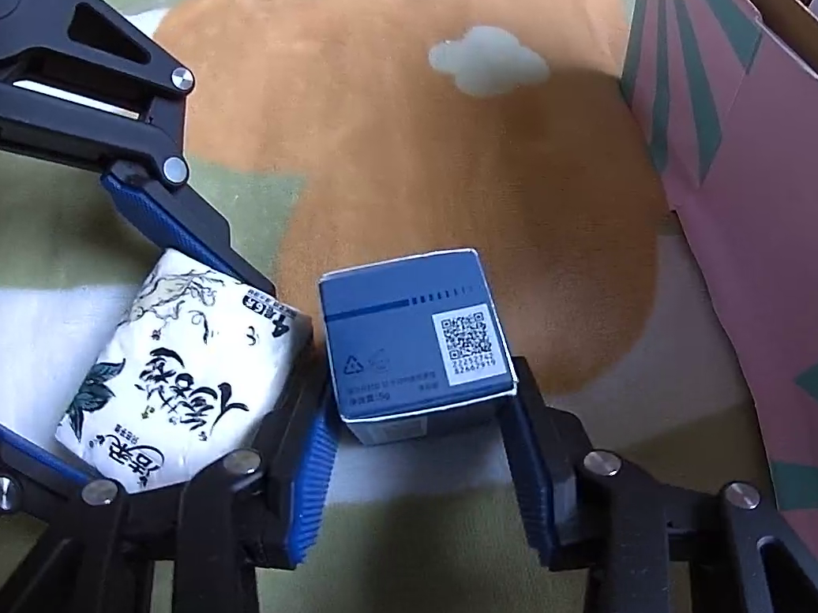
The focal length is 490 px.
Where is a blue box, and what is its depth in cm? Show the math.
Pixel: (418, 351)
Opposite edges: (329, 363), (501, 329)
Size in pixels = sqrt((501 - 329)**2 + (363 - 329)**2) = 175 px
Actual size ~ 3.7 cm
Depth = focal length * actual size / size in pixels = 490 * 3.7 / 175 = 10.4 cm
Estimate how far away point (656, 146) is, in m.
0.168
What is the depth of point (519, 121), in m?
0.179
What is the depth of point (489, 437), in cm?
12.3
